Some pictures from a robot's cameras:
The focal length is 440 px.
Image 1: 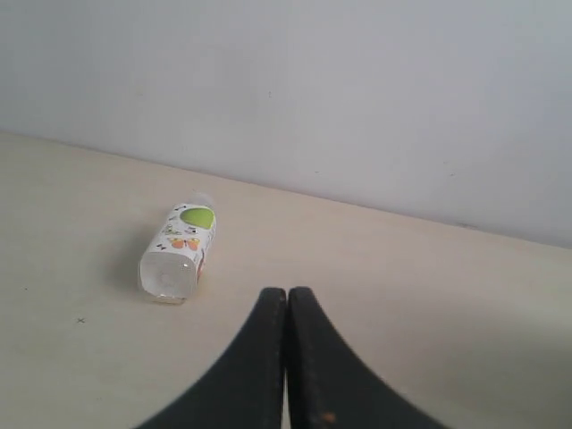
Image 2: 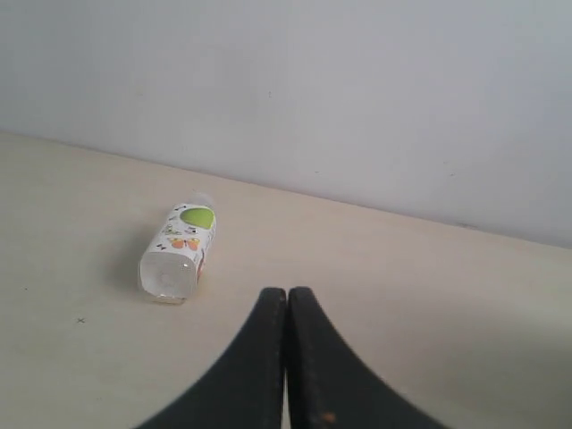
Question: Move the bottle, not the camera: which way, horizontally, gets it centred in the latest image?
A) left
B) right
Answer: B)

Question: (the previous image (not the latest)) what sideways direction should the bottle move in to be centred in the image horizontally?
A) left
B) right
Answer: B)

